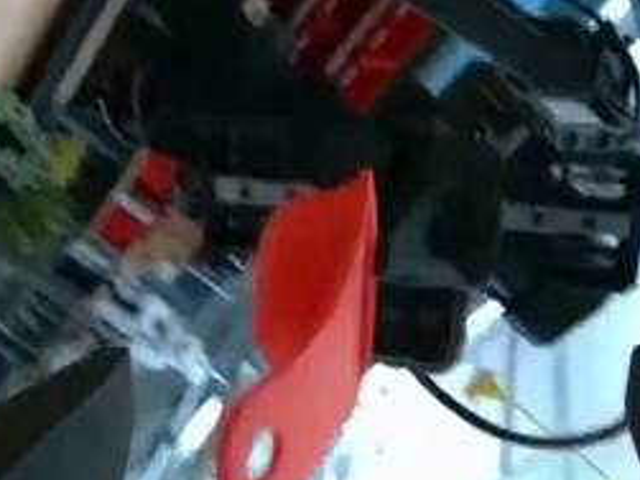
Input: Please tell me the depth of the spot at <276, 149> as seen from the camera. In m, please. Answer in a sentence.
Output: Seen from the camera, the spot at <276, 149> lies at a depth of 0.361 m.
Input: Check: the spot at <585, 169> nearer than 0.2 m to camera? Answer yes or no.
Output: no
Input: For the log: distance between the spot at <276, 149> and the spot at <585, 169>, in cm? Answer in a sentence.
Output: Between the spot at <276, 149> and the spot at <585, 169>, the distance is 12.8 cm.
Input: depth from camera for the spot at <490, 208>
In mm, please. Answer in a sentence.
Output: The spot at <490, 208> sits 316 mm from the camera.
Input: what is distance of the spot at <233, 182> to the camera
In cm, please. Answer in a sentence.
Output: The depth of the spot at <233, 182> is 36.4 cm.
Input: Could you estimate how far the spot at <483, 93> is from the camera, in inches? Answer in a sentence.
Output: The spot at <483, 93> is at a depth of 17.3 in.
